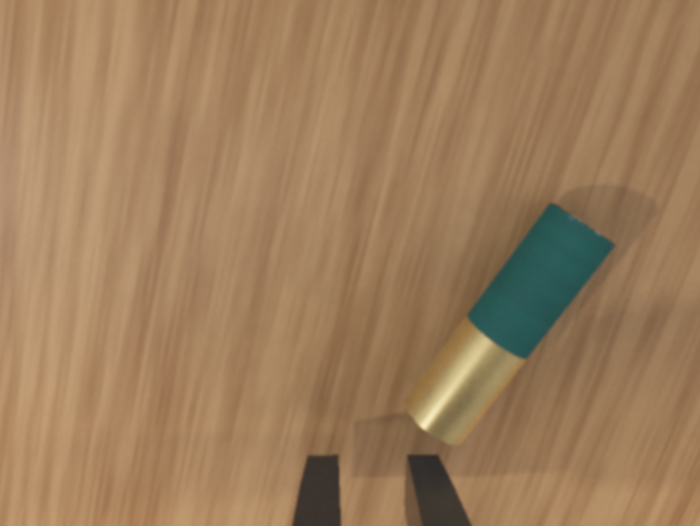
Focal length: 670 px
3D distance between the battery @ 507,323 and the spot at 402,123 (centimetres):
4.3
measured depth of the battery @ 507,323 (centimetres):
12.6
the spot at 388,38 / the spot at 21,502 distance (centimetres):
12.7
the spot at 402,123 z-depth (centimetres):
12.8
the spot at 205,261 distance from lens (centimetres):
13.4
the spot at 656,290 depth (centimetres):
14.0
